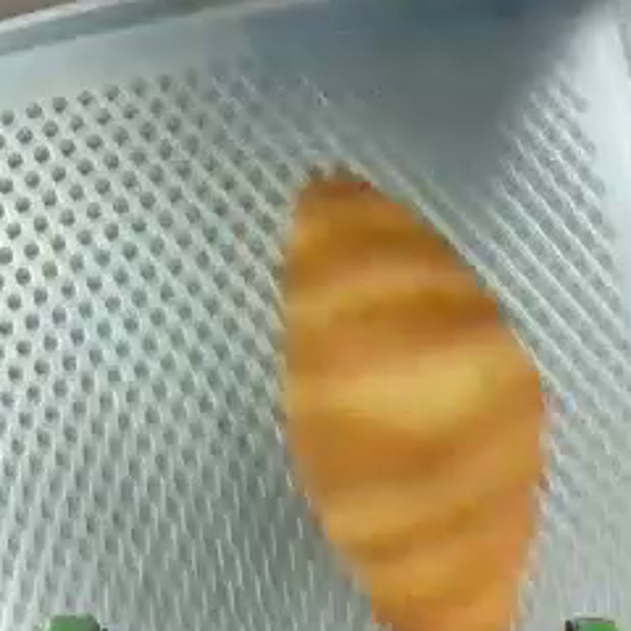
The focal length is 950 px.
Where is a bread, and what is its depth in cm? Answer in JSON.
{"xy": [414, 398], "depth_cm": 23.0}
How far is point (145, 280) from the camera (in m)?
0.273
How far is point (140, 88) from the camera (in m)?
0.271
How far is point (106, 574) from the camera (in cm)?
27.3
